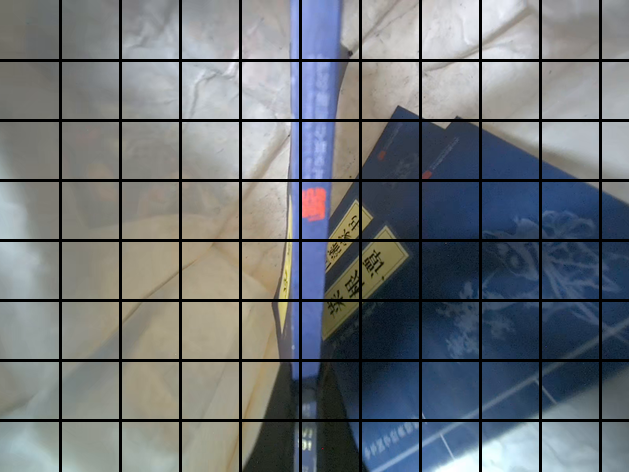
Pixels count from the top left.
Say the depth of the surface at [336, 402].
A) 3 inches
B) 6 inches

A

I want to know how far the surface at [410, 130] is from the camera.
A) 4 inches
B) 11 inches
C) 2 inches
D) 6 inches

D

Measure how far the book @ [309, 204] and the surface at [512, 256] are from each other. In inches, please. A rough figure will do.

3 inches

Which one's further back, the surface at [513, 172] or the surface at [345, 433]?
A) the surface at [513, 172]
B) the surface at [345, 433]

A

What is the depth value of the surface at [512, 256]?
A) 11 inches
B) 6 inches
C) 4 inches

C

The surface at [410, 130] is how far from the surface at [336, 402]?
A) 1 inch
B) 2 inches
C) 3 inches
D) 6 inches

D

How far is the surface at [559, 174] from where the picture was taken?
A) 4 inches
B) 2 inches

A

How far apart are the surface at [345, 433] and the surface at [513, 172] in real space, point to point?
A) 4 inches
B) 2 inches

A

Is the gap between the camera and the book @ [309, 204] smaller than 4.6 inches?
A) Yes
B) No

A

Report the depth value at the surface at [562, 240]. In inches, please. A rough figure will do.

3 inches

